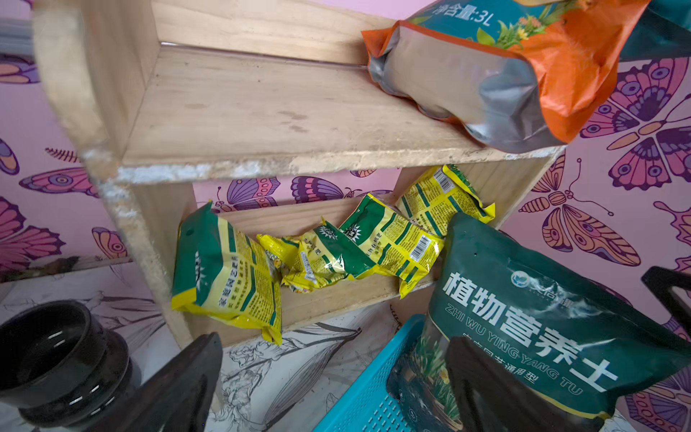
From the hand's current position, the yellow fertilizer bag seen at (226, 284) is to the left.
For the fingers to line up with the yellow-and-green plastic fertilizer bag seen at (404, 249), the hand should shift 10 centimetres to the right.
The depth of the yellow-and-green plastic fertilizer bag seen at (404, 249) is 35 centimetres.
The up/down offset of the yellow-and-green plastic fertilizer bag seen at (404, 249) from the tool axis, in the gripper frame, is 12 centimetres down.
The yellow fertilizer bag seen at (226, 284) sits 21 centimetres from the camera.
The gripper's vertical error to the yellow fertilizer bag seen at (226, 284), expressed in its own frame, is 6 centimetres down.
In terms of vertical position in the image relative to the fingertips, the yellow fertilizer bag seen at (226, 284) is further up.
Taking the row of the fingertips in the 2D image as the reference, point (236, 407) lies below it.
